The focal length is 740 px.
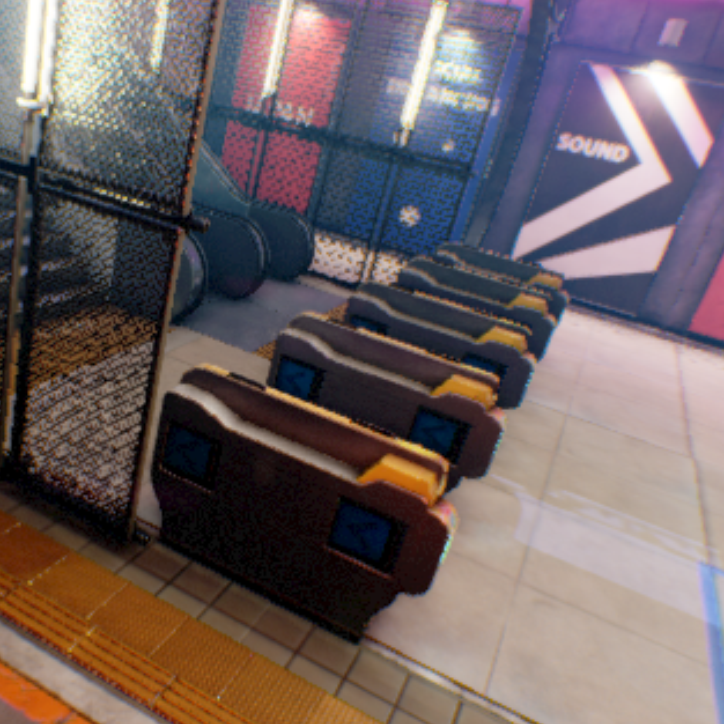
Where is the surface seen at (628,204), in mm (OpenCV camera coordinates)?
(4904, -3007, 15726)

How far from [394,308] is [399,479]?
4321 millimetres

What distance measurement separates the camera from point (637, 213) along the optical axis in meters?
15.7

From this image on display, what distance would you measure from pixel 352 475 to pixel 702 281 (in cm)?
1283

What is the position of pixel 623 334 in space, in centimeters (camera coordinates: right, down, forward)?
(485, -51, 1575)

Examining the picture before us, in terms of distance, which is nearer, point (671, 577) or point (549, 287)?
point (671, 577)

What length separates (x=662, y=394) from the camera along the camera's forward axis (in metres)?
12.6

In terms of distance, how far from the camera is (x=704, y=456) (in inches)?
410

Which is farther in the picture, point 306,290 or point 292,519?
point 306,290

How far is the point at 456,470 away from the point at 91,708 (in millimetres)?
3769

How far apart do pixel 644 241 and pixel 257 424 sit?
1250 centimetres

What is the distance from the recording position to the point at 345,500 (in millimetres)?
4921

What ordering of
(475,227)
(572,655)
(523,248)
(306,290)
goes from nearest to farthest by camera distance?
(572,655)
(306,290)
(475,227)
(523,248)

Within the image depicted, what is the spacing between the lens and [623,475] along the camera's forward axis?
30.0 feet

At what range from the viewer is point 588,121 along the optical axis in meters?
15.6

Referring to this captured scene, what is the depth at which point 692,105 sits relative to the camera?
15028 mm

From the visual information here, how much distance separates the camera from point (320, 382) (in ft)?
22.8

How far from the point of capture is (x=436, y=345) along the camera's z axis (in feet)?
28.2

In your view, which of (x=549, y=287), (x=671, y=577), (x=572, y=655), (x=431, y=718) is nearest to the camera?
(x=431, y=718)

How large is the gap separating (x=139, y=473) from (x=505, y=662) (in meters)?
2.87

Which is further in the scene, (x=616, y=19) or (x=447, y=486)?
(x=616, y=19)

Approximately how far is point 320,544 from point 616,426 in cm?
662

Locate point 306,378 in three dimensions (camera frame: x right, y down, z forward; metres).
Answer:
(-0.57, 0.16, 7.00)
